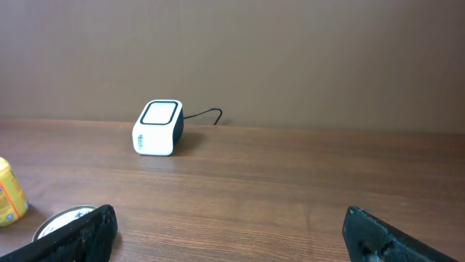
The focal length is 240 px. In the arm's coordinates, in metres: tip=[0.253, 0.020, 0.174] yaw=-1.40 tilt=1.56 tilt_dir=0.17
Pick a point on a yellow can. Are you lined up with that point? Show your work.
Yellow can: pixel (13, 199)
Spot straight below the gripper: below the image
Offset right in the image ≈ -0.319 m
Offset up in the image ≈ 0.189 m
Image right, in the arm's axes = (cos(yaw), sin(yaw)) = (cos(-1.40), sin(-1.40)) = (0.170, -0.985)
Image up, in the arm's axes = (-sin(yaw), cos(yaw)) = (0.985, 0.170)
Move = offset right × image right + offset up × image up = -0.319 × (0.170, -0.985) + 0.189 × (0.985, 0.170) = (0.132, 0.346) m
New position = tip + move = (0.253, 0.020) + (0.132, 0.346) = (0.385, 0.366) m
Length of the move = √(0.132² + 0.346²) = 0.370 m
Lined up (within 0.02 m)? 0.370 ≥ 0.02, so no
